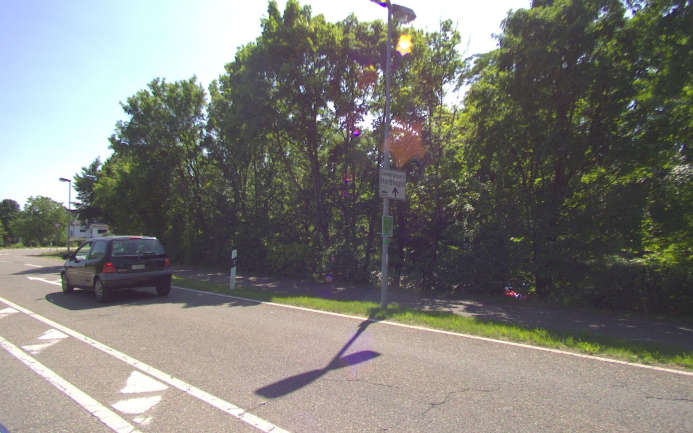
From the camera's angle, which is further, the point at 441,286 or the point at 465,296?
the point at 441,286

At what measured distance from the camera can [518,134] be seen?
1036 centimetres

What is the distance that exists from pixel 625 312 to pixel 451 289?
4850 millimetres

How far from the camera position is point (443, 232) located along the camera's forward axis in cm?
1525

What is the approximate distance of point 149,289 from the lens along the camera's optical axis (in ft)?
26.9

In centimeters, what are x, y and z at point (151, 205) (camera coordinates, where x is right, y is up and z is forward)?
(-1276, 72, 2713)

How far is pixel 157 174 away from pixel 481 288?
18.1m

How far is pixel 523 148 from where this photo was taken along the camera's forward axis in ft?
37.9

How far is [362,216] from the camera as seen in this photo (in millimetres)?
16844

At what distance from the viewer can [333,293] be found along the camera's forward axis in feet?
41.3

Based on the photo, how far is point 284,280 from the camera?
55.5 feet

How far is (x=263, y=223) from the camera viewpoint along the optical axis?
21175mm

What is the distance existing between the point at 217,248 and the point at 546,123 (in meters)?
17.6

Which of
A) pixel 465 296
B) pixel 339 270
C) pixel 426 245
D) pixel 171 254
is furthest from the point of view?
pixel 339 270

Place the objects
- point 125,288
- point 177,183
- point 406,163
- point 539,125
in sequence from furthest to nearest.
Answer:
1. point 177,183
2. point 406,163
3. point 539,125
4. point 125,288

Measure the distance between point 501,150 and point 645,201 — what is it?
3.33 m

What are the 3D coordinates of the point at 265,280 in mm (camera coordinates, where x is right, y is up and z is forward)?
(-3355, -2541, 17126)

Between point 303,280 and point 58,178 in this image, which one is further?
point 58,178

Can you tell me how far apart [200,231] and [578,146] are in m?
21.0

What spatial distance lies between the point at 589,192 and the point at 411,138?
229 inches

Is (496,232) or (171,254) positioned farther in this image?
(496,232)

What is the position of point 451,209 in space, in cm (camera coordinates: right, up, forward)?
(345, 21, 1391)

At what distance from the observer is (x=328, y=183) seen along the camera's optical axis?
71.5 ft
